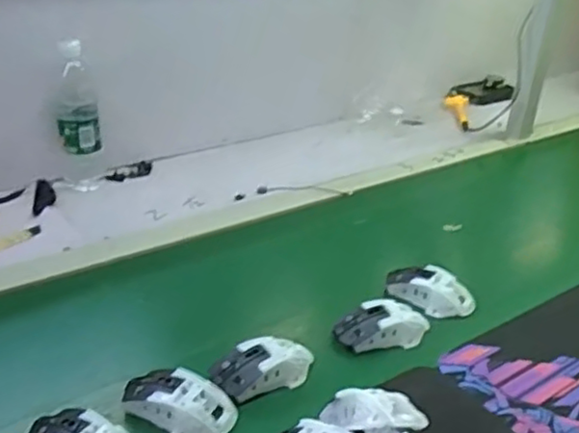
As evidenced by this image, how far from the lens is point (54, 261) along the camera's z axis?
2.904 ft

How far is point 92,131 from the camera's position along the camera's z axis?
1.052 metres

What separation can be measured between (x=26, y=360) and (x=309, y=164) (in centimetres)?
67.0

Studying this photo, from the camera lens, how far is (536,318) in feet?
2.608

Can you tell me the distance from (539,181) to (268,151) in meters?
0.563

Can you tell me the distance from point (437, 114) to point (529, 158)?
0.722ft

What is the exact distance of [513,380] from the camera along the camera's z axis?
70.1 cm

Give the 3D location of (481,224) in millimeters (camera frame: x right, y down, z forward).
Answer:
(371, 18, 1280)

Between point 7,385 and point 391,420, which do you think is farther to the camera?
point 7,385

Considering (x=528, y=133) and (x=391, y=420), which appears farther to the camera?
(x=528, y=133)

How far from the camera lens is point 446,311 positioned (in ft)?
2.677

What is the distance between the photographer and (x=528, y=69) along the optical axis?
1290 millimetres

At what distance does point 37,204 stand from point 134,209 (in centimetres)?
14.4

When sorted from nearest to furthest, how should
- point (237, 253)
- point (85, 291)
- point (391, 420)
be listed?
point (391, 420) → point (85, 291) → point (237, 253)

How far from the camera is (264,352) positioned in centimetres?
70.0

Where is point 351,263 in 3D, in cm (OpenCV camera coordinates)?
(9.8, 7.5, 104.1)

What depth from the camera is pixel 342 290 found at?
1.012 m

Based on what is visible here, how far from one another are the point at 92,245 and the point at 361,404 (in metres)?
0.494

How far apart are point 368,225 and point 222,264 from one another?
0.278 meters

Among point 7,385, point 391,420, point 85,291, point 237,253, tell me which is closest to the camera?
point 391,420

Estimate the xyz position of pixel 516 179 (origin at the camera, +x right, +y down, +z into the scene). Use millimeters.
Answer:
(461, -73, 1345)

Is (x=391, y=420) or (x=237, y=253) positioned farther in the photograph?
(x=237, y=253)

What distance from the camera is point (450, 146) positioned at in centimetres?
133.5
